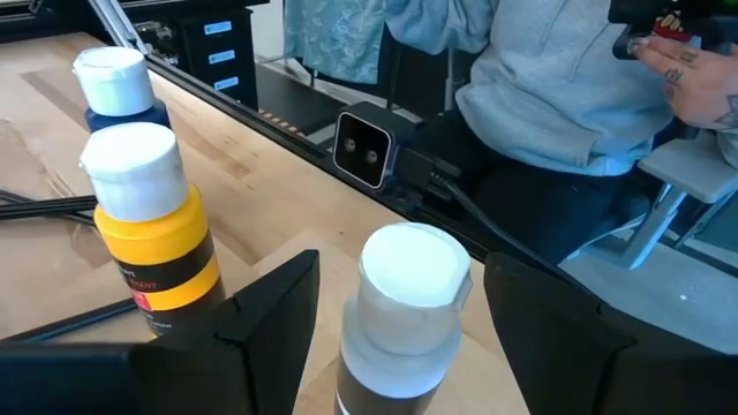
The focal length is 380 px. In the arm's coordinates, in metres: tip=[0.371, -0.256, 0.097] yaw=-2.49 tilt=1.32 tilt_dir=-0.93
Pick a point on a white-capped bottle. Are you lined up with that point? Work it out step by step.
White-capped bottle: pixel (401, 311)
Going straight down, the gripper lands at: (405, 275)
Gap right in the image ≈ -0.004 m
Gap up in the image ≈ -0.023 m
Image right, in the arm's axes = (cos(yaw), sin(yaw)) = (cos(-2.49), sin(-2.49)) = (-0.795, -0.606)
Image up, in the arm's axes = (-sin(yaw), cos(yaw)) = (0.606, -0.795)
Move = gap right * image right + gap up * image up = -0.004 * (-0.795, -0.606) + (-0.023) * (0.606, -0.795) = (-0.011, 0.021) m
Goal = tip + move = (0.371, -0.256) + (-0.011, 0.021) = (0.360, -0.235) m
Length of the move = sqrt((-0.011)^2 + 0.021^2) = 0.024 m
Lined up (within 0.02 m)? 0.024 >= 0.02, so no
